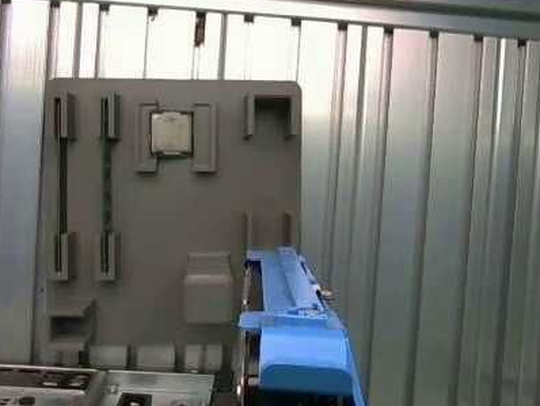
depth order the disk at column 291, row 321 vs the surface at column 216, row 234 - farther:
surface at column 216, row 234
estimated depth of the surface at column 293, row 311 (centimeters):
13.6
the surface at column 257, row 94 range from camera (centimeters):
40.3
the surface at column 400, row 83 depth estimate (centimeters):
45.7
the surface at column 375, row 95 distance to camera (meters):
0.455
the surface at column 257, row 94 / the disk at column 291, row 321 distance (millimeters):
297
